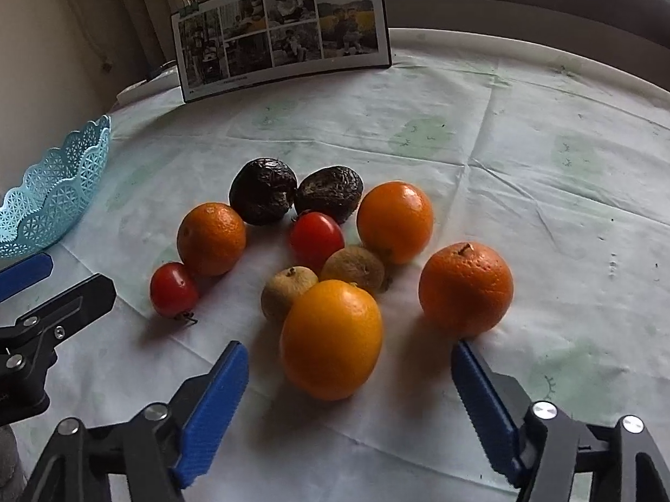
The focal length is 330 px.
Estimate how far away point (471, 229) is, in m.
0.170
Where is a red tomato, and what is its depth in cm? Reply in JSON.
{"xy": [315, 235], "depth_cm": 15.5}
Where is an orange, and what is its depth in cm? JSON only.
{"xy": [333, 325], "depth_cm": 10.8}
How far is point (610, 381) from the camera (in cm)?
10.3
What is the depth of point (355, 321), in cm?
10.9
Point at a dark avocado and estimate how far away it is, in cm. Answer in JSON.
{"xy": [264, 186], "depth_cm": 17.2}
